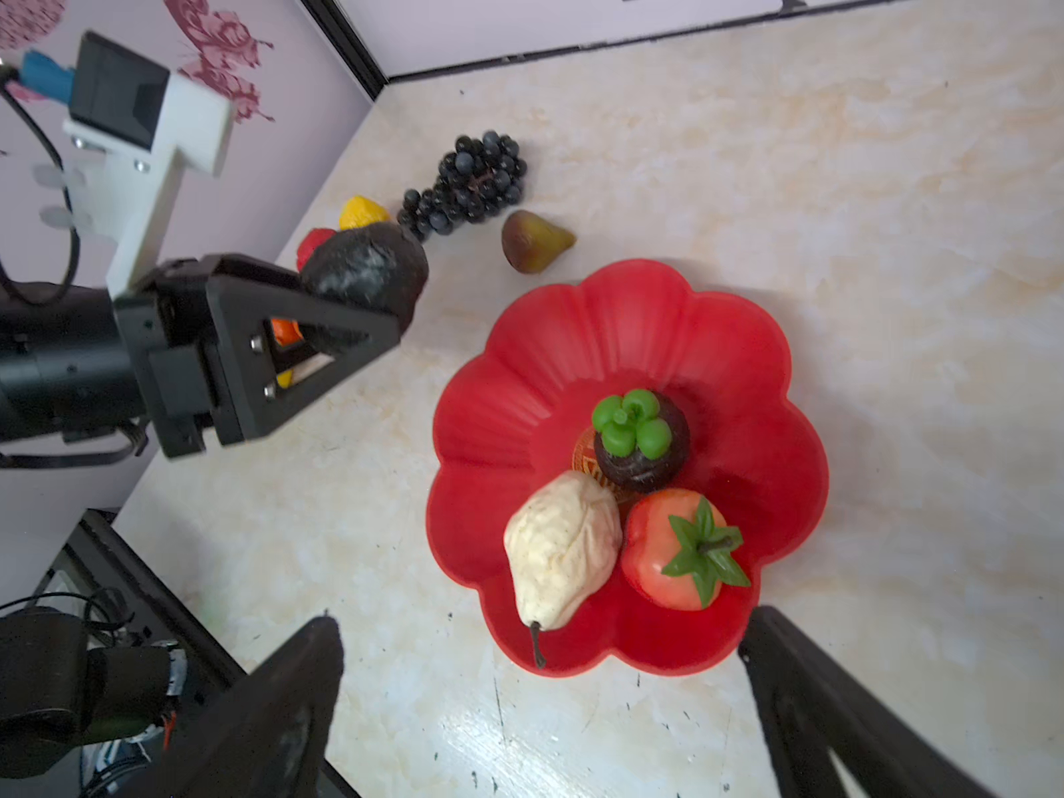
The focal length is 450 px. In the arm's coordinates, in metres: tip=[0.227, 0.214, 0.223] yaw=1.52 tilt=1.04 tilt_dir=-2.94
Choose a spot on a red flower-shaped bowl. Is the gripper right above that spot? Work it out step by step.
Red flower-shaped bowl: at (615, 334)
Going straight down, the gripper lands at: (675, 654)
Error right in the image ~ -0.020 m
Error up in the image ~ 0.203 m
Image right, in the arm's axes = (cos(yaw), sin(yaw)) = (cos(1.52), sin(1.52)) = (0.051, 0.999)
Image up, in the arm's axes = (-sin(yaw), cos(yaw)) = (-0.999, 0.051)
Move = error right * image right + error up * image up = -0.020 * (0.051, 0.999) + 0.203 * (-0.999, 0.051) = (-0.204, -0.010) m
Target = tip + move = (0.227, 0.214) + (-0.204, -0.010) = (0.023, 0.204) m
Distance to move = sqrt((-0.204)**2 + (-0.010)**2) = 0.204 m
Lined up (within 0.02 m)? 0.204 >= 0.02, so no
